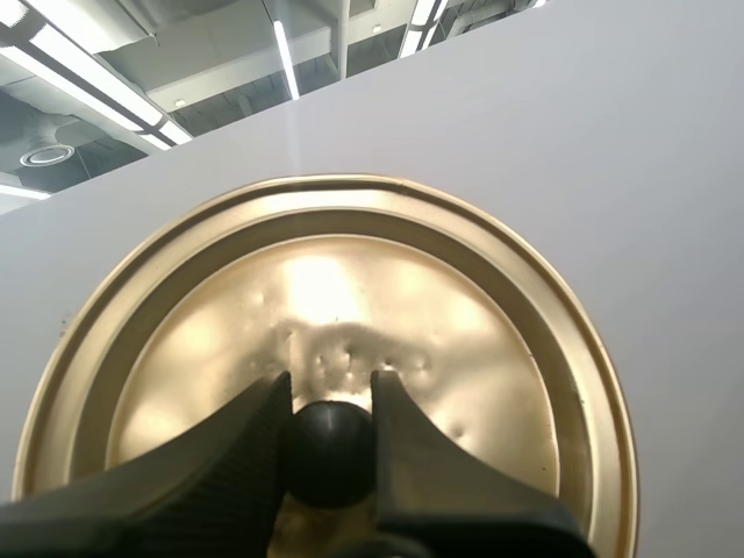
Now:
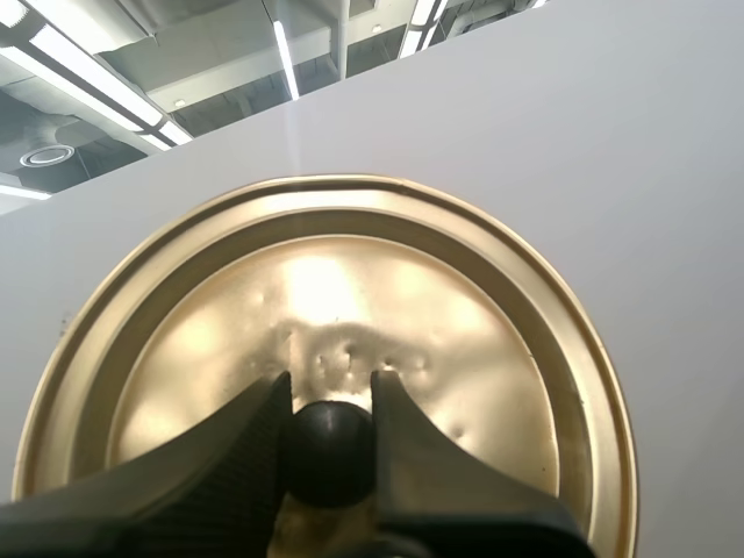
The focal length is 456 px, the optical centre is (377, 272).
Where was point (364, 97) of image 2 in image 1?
[364, 96]
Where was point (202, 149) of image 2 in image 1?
[202, 148]
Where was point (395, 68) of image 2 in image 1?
[396, 67]
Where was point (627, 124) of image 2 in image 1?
[628, 124]
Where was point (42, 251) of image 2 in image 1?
[41, 251]
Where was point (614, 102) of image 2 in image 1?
[615, 102]
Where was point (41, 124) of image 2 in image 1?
[41, 124]
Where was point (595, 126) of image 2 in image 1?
[597, 125]
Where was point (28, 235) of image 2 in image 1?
[27, 235]
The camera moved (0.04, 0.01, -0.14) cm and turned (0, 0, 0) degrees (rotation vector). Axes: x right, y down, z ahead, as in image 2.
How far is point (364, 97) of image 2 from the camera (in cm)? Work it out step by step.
Match in image 1: (364, 96)
Lens distortion: small
Corrected for the turn = (364, 96) rotated by (0, 0, 0) degrees = (364, 96)
Shift in y = 96 - 97 = -1 px, too small to triangulate
Estimated depth ~ 38.5 cm
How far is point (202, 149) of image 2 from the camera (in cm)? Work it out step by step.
Match in image 1: (202, 148)
Lens distortion: small
Corrected for the turn = (202, 148) rotated by (0, 0, 0) degrees = (202, 148)
Shift in y = 148 - 149 = -1 px, too small to triangulate
Estimated depth ~ 35.8 cm
